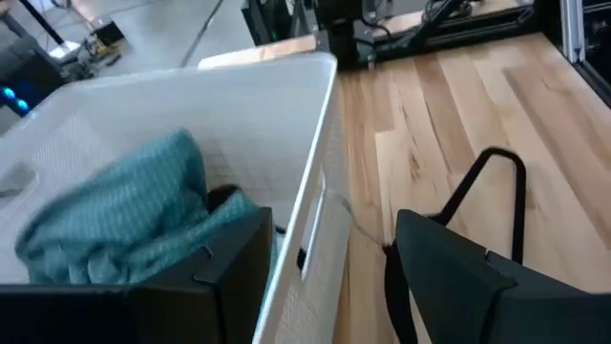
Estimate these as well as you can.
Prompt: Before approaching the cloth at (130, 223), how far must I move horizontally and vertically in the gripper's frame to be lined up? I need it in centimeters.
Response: Shift 18.5 cm left and 9.1 cm down.

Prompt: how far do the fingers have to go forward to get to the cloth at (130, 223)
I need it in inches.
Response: Estimated 6.7 in.

